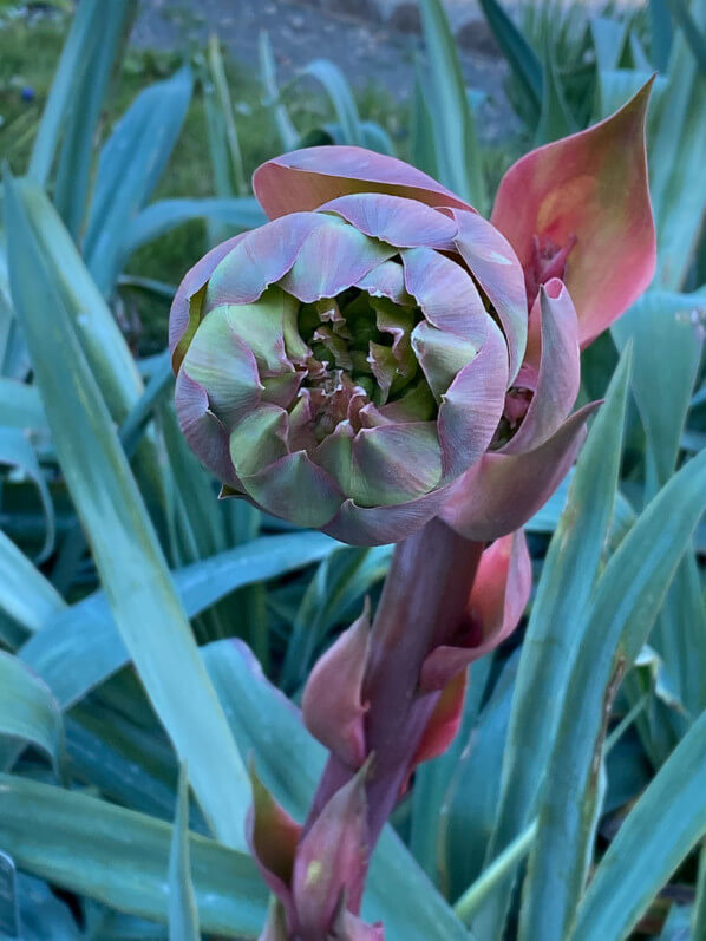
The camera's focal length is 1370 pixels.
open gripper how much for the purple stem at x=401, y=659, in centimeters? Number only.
2.4
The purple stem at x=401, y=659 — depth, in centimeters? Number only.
41.5
